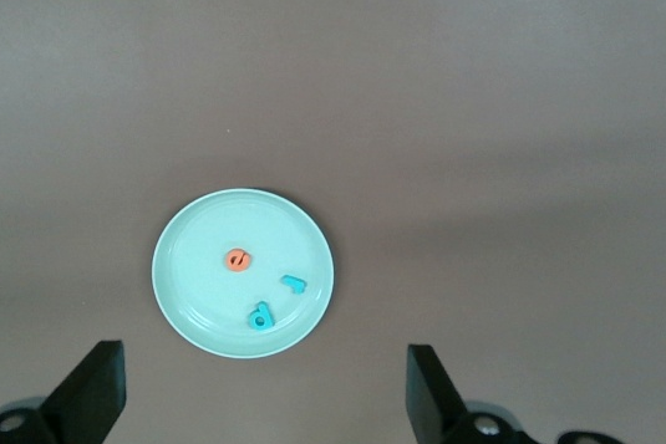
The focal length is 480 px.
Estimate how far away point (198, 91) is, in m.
0.506
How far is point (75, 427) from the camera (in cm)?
11.7
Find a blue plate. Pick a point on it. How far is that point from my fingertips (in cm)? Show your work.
Where the fingertips would meet: at (270, 355), depth: about 16.4 cm
Blue plate: at (233, 311), depth: about 55.5 cm
Forward = object depth - fingertip depth = 55.5 - 16.4 = 39.1 cm
Right of the fingertips: about -6.8 cm
Down from the fingertips: about 9.2 cm
Straight-line distance = sqrt(forward^2 + right^2 + down^2) = sqrt(39.1^2 + (-6.8)^2 + 9.2^2) = 40.7 cm
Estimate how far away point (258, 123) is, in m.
0.514
